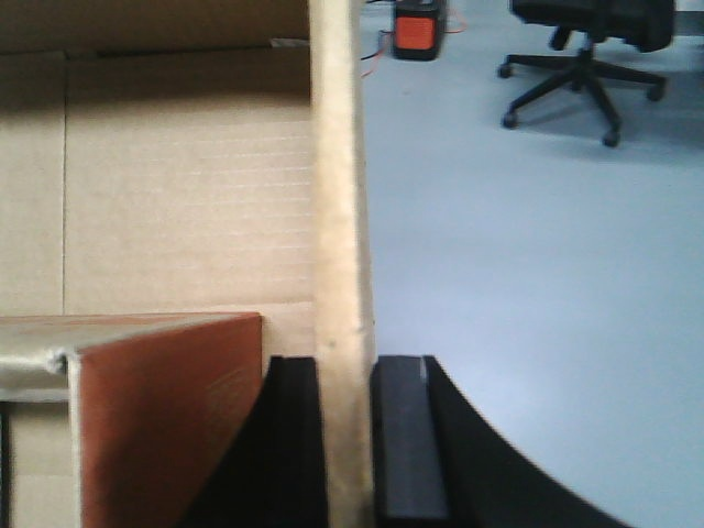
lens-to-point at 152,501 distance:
16.7 cm.
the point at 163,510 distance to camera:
17.7 cm.
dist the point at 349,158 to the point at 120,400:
9.0 cm.
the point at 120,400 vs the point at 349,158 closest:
The point at 349,158.
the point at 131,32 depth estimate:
27.0 cm.
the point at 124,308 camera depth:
28.4 cm.
